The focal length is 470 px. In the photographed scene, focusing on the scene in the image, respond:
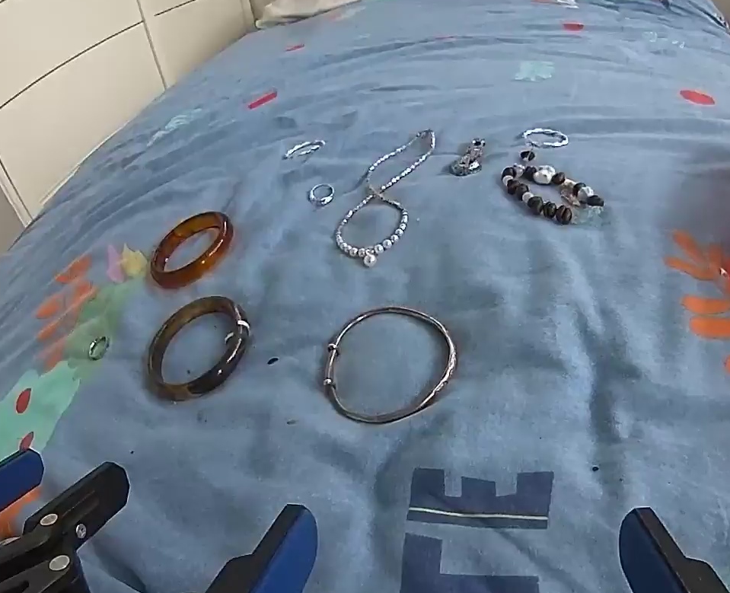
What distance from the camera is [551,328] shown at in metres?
0.219

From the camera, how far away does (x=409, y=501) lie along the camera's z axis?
0.183 meters

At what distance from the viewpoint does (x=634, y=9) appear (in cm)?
88.2

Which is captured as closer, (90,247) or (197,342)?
(197,342)

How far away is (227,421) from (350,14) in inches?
46.41

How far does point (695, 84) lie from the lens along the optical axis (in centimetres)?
45.8

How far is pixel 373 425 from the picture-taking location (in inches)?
8.34

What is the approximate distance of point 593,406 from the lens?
18.6cm

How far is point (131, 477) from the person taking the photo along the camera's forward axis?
229 mm

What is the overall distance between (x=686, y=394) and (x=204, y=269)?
32.3cm

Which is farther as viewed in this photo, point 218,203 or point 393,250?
point 218,203

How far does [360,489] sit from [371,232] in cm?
17.4

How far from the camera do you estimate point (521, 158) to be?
1.110 ft

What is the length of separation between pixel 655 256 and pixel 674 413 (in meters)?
0.108

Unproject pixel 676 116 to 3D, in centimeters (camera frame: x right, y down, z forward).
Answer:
(29.6, -20.1, 37.6)

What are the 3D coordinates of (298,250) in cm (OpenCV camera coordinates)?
(-4.6, -3.2, 32.2)

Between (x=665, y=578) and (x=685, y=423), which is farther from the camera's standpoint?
(x=685, y=423)
